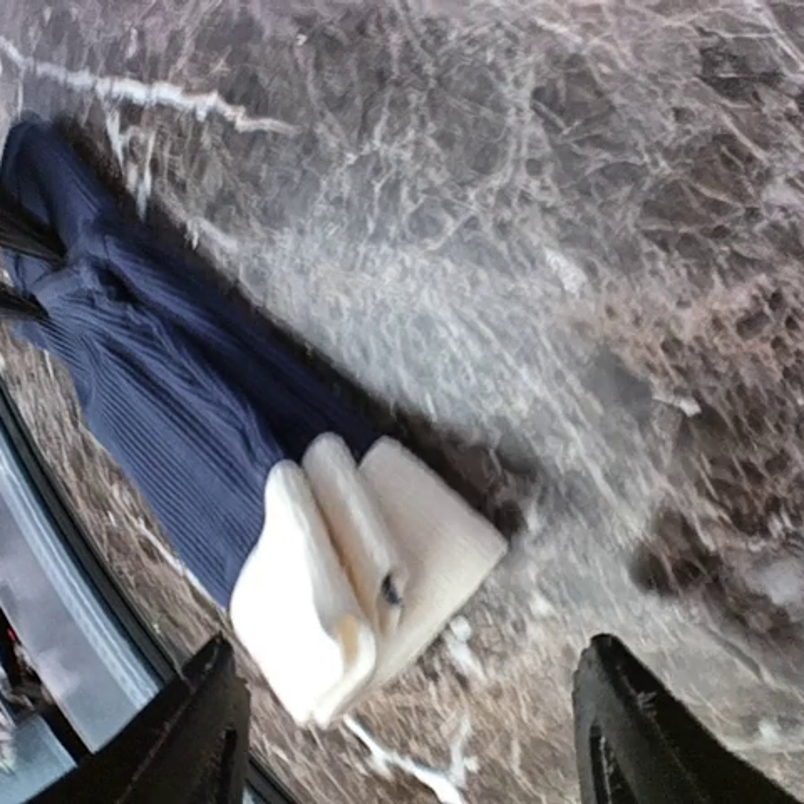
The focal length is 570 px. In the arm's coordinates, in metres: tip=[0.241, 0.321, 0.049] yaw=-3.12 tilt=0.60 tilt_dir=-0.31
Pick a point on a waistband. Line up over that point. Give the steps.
Waistband: pixel (374, 570)
Going straight down, the gripper lands at: (499, 595)
Error right in the picture ≈ -0.016 m
Error up in the picture ≈ 0.015 m
Picture right, in the arm's axes = (cos(yaw), sin(yaw)) = (cos(-3.12), sin(-3.12)) = (-1.000, -0.022)
Picture up, in the arm's axes = (-sin(yaw), cos(yaw)) = (0.022, -1.000)
Move = error right × picture right + error up × picture up = -0.016 × (-1.000, -0.022) + 0.015 × (0.022, -1.000) = (0.016, -0.015) m
New position = tip + move = (0.241, 0.321) + (0.016, -0.015) = (0.257, 0.306) m
Distance to move = √(0.016² + (-0.015)²) = 0.022 m
Already lined up (within 0.02 m)? 0.022 ≥ 0.02, so no
